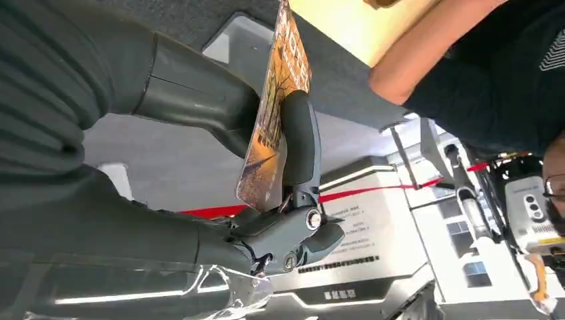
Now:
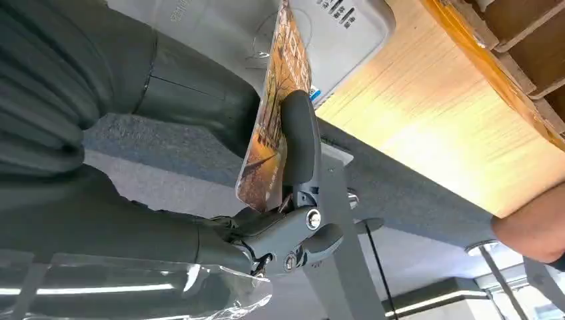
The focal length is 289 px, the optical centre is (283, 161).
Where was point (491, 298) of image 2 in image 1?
[396, 171]
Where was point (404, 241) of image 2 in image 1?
[329, 124]
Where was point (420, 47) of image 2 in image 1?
out of view
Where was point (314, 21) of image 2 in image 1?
out of view
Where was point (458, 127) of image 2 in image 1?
out of view
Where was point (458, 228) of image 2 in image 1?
[375, 111]
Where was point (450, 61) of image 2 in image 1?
out of view
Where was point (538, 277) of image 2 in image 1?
[429, 148]
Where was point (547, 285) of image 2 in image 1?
[433, 154]
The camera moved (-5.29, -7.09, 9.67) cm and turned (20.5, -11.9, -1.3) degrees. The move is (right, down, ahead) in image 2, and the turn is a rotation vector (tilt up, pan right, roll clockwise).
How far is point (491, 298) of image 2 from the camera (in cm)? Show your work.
Match in image 1: (396, 171)
Lens distortion: small
With the camera's turn undone = (396, 171) rotated by (-20.5, 11.9, 1.3) degrees = (486, 293)
Shift in x = 486 - 491 = -5 px, too small to triangulate
Estimated depth: about 464.9 cm
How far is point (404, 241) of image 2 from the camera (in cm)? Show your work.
Match in image 1: (329, 124)
Lens distortion: small
With the camera's turn undone = (329, 124) rotated by (-20.5, 11.9, 1.3) degrees = (396, 232)
Shift in y = 232 - 241 = -9 px, too small to triangulate
Estimated depth: about 281.8 cm
